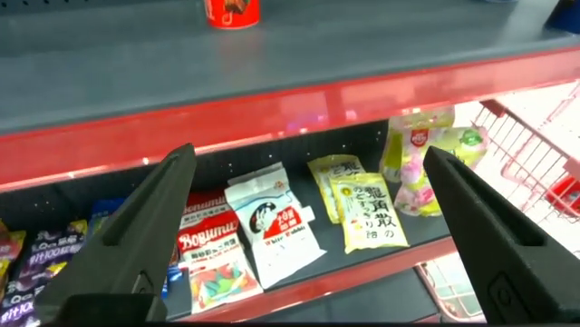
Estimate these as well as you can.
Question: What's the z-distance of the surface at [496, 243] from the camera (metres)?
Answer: 0.09 metres

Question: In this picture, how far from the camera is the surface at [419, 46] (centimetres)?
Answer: 32 centimetres

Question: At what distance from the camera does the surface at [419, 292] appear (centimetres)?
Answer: 96 centimetres

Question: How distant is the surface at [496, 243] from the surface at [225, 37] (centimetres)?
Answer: 34 centimetres

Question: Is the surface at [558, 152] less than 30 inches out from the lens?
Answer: Yes

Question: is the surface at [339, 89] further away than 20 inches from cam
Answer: No

